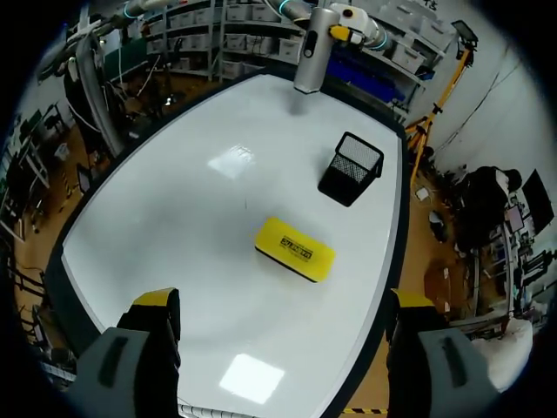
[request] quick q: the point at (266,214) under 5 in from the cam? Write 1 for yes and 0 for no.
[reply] 0
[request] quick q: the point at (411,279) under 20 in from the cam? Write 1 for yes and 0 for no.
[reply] 0
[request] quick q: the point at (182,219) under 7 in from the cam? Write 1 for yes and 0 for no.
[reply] 0
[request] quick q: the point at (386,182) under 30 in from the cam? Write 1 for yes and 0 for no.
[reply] 1
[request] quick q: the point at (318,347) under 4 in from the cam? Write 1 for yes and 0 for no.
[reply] 0
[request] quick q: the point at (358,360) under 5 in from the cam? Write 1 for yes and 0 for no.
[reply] 0
